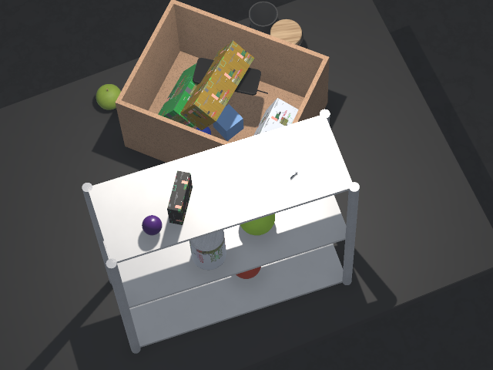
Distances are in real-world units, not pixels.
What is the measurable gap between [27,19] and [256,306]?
1.58 m

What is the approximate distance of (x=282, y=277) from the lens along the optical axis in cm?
351.0

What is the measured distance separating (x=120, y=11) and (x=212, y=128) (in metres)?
1.10

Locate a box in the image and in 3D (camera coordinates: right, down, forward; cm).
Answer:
(217, 85), at (-6.6, -22.5, 348.8)

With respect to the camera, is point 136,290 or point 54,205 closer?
point 136,290

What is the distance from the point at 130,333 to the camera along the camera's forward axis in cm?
333.0

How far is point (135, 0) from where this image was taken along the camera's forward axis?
4686 mm

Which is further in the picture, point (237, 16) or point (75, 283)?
point (237, 16)

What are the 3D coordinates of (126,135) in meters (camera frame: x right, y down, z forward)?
(-0.282, -0.117, 3.612)

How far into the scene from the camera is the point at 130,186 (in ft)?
10.07

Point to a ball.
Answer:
(152, 225)

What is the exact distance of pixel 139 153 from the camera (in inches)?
144.32

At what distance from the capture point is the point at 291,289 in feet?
11.47

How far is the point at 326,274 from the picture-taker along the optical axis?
351.0 centimetres

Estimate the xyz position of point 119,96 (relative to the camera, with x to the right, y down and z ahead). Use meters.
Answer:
(-0.288, -0.200, 3.483)

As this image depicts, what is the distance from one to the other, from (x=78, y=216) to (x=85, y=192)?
1.767ft

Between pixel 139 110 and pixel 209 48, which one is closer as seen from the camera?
pixel 139 110

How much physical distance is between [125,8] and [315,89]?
4.361 ft

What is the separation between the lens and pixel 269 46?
3.57 metres
